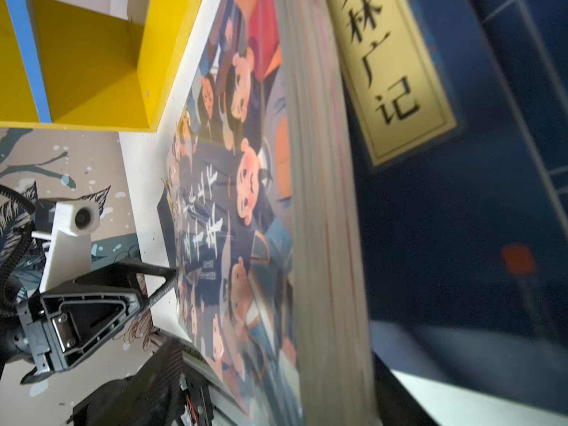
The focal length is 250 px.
[request] Which is closest to the camera between the point at (493, 279) and the point at (224, 83)? Format: JSON
[reply] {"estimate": "point at (493, 279)"}
[request] What's the depth of the point at (170, 364) in this frame? Report lengths in millimeters. Format: JSON
[reply] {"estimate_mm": 82}
[request] Which is farther away in this picture, the point at (68, 319) or the point at (434, 68)? Format: JSON
[reply] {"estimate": "point at (68, 319)"}
[request] The point at (382, 107) — depth? Report lengths in millimeters. Format: JSON
[reply] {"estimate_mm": 103}
